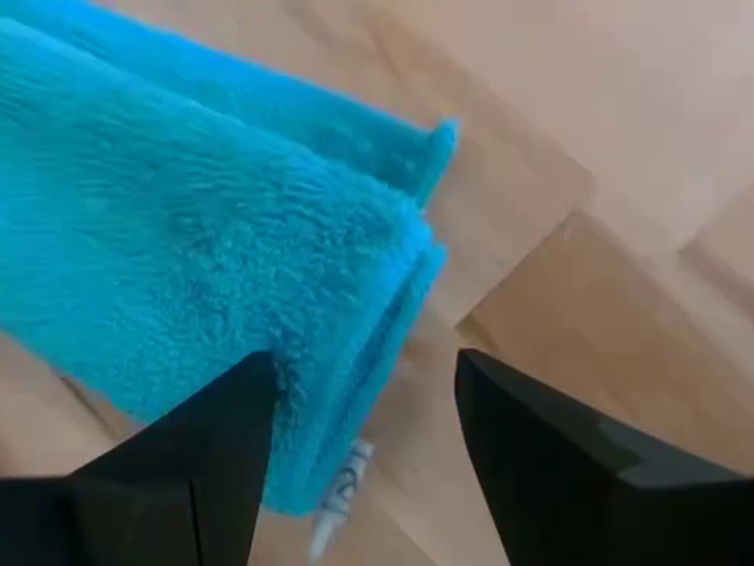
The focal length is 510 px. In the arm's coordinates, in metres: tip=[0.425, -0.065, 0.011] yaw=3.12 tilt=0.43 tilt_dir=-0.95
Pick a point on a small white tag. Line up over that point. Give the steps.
Small white tag: at (344, 478)
Going straight down, the gripper lands at: (371, 371)
Gap right in the image ~ -0.007 m
Gap up in the image ~ -0.026 m
Image right, in the arm's axes = (cos(yaw), sin(yaw)) = (cos(3.12), sin(3.12)) = (-1.000, 0.022)
Image up, in the arm's axes = (-sin(yaw), cos(yaw)) = (-0.022, -1.000)
Move = gap right * image right + gap up * image up = -0.007 * (-1.000, 0.022) + (-0.026) * (-0.022, -1.000) = (0.008, 0.026) m
Target = tip + move = (0.425, -0.065) + (0.008, 0.026) = (0.433, -0.039) m
Length of the move = sqrt(0.008**2 + 0.026**2) = 0.027 m
Lined up already (within 0.02 m)? 0.027 >= 0.02, so no
